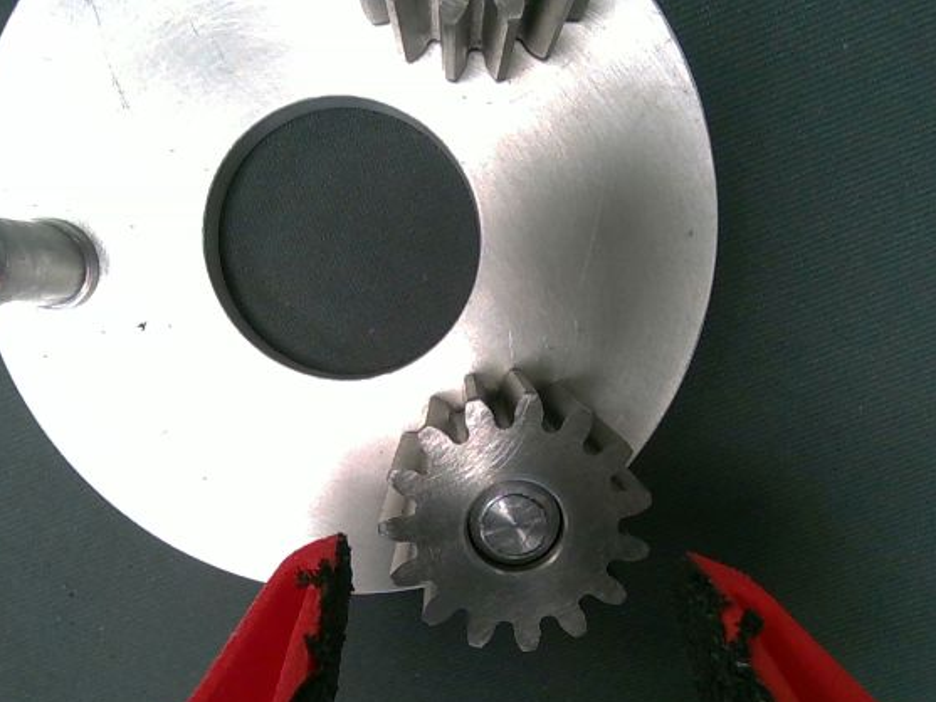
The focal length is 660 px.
the pin - width - 1.4 cm.
the round silver carrier disc depth from viewpoint - 11.6 cm.
depth at the pin - 9.7 cm.
